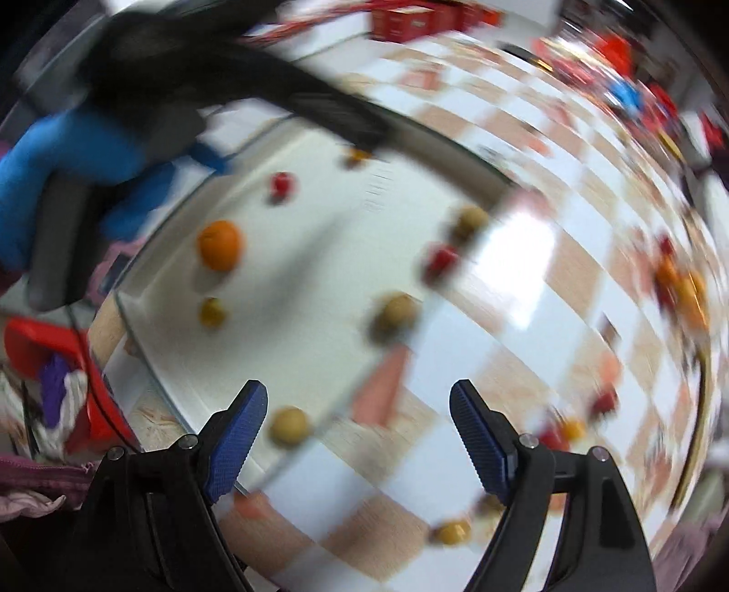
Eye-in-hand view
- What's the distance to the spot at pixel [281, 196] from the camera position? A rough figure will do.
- That's 22 centimetres.
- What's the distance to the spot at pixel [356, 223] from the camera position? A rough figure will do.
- That's 21 centimetres.
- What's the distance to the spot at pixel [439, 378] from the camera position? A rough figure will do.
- That's 18 centimetres.
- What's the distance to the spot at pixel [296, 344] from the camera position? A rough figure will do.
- That's 19 centimetres.
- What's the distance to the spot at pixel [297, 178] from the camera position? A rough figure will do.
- That's 23 centimetres.
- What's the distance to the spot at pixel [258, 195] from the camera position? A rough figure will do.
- That's 23 centimetres.
